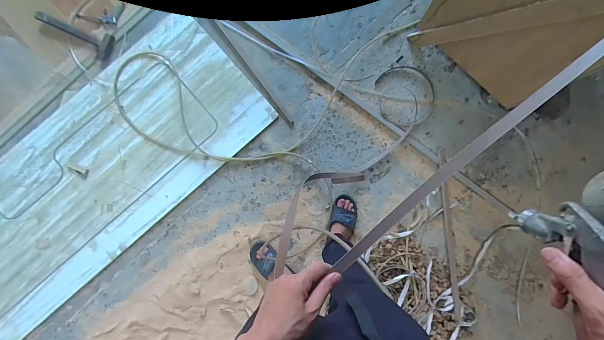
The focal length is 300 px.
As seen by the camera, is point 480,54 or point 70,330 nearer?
point 480,54

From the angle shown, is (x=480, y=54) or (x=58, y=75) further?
(x=58, y=75)

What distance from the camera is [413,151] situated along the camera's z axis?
1369 millimetres

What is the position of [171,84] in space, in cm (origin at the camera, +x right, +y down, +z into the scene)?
(-59.8, -39.1, 137.6)

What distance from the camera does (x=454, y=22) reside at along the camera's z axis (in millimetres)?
1097

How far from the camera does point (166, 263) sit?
135.4cm

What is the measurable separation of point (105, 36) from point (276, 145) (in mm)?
922

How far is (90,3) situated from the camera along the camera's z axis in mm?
1405

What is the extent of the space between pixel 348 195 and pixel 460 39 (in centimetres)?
76.0

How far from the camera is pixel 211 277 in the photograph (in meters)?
1.329

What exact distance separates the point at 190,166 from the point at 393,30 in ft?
3.666

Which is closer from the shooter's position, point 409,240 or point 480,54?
point 480,54

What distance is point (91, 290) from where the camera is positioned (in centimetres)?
136.9

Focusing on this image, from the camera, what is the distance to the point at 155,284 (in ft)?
4.407

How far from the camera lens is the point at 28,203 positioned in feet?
4.568

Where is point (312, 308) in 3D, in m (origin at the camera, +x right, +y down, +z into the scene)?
(0.016, 0.199, 0.434)

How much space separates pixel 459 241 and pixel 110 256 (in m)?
1.550

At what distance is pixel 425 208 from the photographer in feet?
4.440

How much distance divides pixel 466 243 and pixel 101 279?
1.652 meters

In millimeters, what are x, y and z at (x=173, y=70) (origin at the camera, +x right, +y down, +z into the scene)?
(-576, -444, 1351)

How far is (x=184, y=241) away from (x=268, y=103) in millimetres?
725
